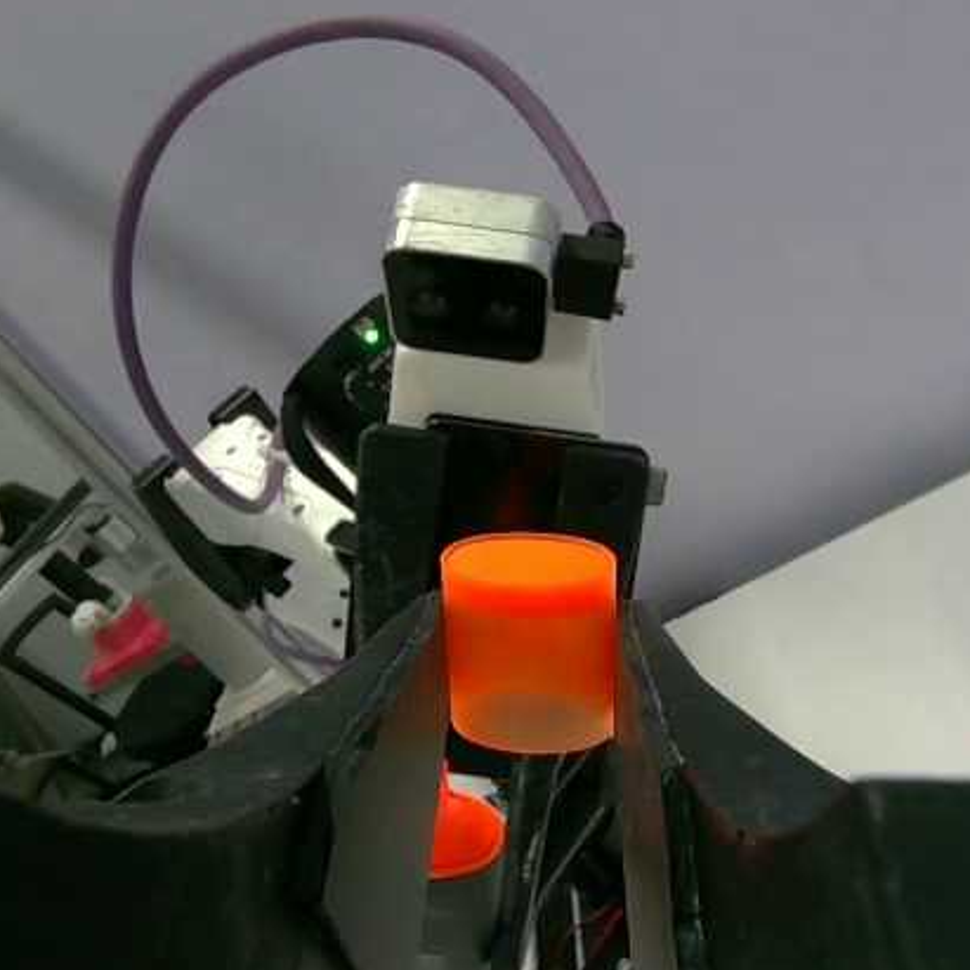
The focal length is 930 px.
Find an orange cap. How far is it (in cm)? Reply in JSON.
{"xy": [529, 598], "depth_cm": 13.3}
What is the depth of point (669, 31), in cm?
67.2
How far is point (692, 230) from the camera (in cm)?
74.4
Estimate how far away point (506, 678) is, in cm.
13.8
